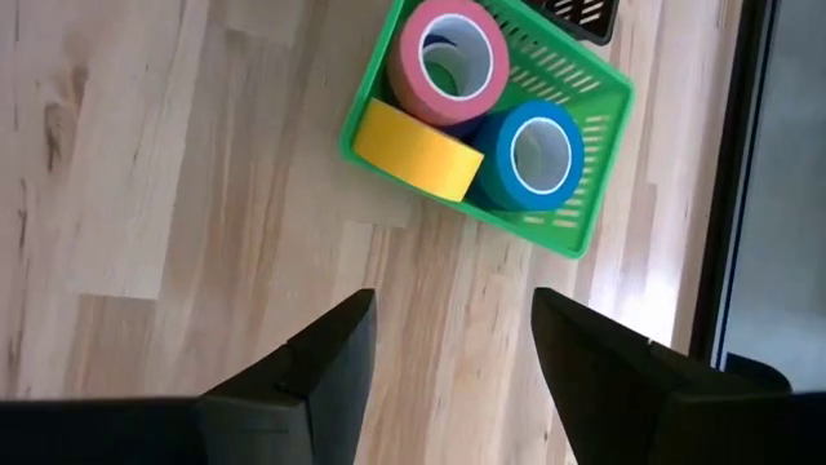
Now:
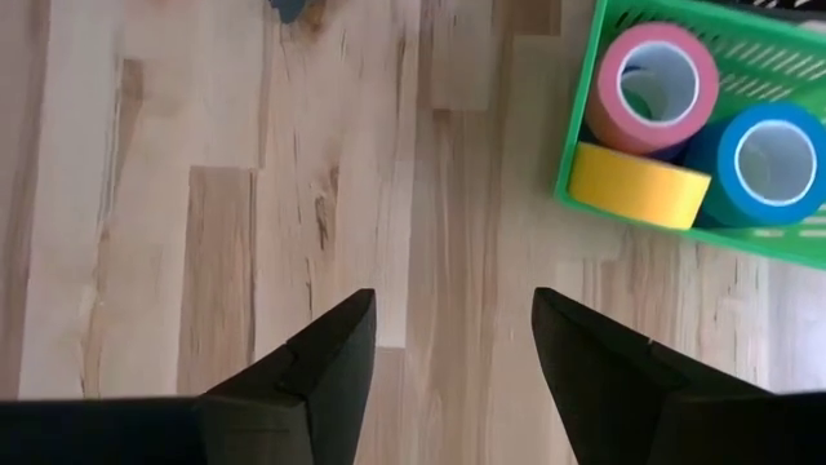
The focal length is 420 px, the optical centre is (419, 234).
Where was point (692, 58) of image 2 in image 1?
[490, 42]
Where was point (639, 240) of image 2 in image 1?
[430, 213]
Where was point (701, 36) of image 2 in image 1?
[503, 25]
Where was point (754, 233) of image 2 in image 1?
[522, 218]
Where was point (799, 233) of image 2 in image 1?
[553, 222]
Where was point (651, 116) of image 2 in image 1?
[453, 91]
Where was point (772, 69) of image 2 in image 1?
[555, 74]
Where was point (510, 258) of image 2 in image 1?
[297, 213]
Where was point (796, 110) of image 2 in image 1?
[564, 114]
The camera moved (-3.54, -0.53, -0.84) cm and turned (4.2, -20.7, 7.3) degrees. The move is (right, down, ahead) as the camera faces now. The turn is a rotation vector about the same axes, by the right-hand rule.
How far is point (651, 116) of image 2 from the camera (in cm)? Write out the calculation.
Match in image 1: (453, 91)
Lens distortion: small
With the camera's turn undone = (453, 91) rotated by (-4.2, 20.7, -7.3) degrees = (596, 100)
Disparity in x = 596 − 651 = -55 px
Pixels from centre = 596 − 419 = 177 px
Depth = (focal length × move right − pixels from centre × move ahead) ÷ disparity = (420 × (-3.54) − 177 × (-0.84)) ÷ (-55) = (-1486.8 − (-148.68)) ÷ (-55) = -1338.12 ÷ (-55) = 24.3 cm
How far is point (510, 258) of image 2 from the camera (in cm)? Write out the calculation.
Match in image 1: (297, 213)
Lens distortion: small
With the camera's turn undone = (297, 213) rotated by (-4.2, 20.7, -7.3) degrees = (452, 250)
Disparity in x = 452 − 510 = -58 px
Pixels from centre = 452 − 419 = 33 px
Depth = (focal length × move right − pixels from centre × move ahead) ÷ disparity = (420 × (-3.54) − 33 × (-0.84)) ÷ (-58) = (-1486.8 − (-27.72)) ÷ (-58) = -1459.08 ÷ (-58) = 25.2 cm
